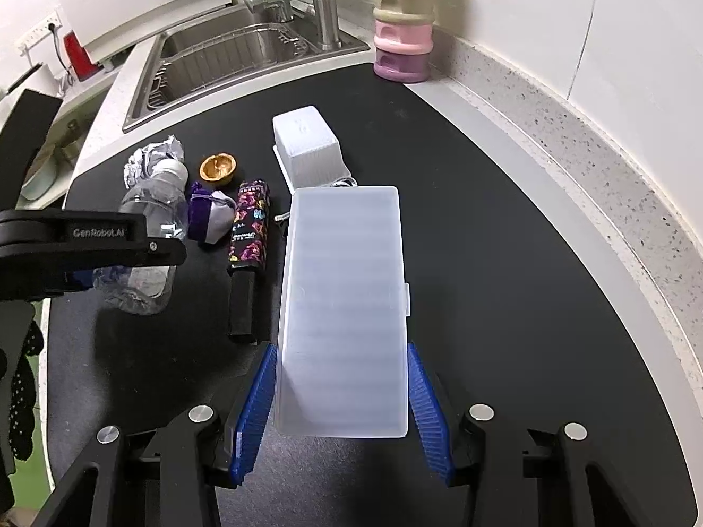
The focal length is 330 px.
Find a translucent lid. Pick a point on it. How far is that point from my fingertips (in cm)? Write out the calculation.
Where the fingertips would meet: pixel (344, 361), depth ~ 12.9 cm
Translucent lid: pixel (344, 304), depth ~ 11.9 cm
Ahead = object depth - fingertip depth = 11.9 - 12.9 = -1.0 cm
Right of the fingertips ~ 0.0 cm
Down from the fingertips ~ -2.4 cm
Straight-line distance = sqrt(ahead**2 + right**2 + down**2) = sqrt((-1.0)**2 + 0.0**2 + (-2.4)**2) = 2.6 cm
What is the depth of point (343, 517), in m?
0.139
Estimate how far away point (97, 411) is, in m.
0.172
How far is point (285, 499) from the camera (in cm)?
14.6
